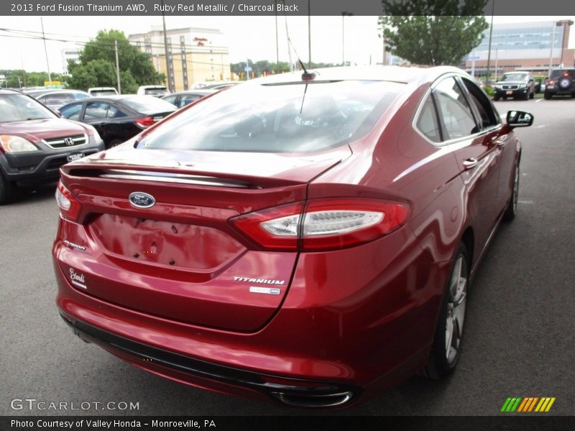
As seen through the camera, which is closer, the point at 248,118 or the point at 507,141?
the point at 248,118

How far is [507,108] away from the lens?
24.1m

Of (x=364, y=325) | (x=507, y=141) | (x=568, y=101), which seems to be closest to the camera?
(x=364, y=325)

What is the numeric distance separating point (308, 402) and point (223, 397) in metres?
0.84

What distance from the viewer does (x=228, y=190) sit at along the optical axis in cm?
182

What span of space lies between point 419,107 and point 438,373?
4.35 ft

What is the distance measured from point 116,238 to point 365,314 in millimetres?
1093

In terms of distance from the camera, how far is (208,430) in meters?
2.33

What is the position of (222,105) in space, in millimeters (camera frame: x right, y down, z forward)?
(-385, -653, 2977)

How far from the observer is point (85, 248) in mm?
2240

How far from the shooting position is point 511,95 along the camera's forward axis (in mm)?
31094

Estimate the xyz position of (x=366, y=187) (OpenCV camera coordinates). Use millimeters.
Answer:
(293, -103, 1869)

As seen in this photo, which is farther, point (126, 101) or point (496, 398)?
point (126, 101)

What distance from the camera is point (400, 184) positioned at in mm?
2020

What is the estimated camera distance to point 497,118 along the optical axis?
13.7 ft

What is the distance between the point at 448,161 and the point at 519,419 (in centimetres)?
125

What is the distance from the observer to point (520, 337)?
3.01m

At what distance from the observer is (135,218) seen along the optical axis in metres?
2.04

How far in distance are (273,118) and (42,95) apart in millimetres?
22860

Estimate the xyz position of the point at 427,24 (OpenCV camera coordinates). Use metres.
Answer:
(8.38, -11.48, 30.14)

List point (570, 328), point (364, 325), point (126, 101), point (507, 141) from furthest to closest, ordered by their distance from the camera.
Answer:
1. point (126, 101)
2. point (507, 141)
3. point (570, 328)
4. point (364, 325)

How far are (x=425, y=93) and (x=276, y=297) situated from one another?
4.95ft

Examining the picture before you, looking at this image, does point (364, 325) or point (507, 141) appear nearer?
point (364, 325)
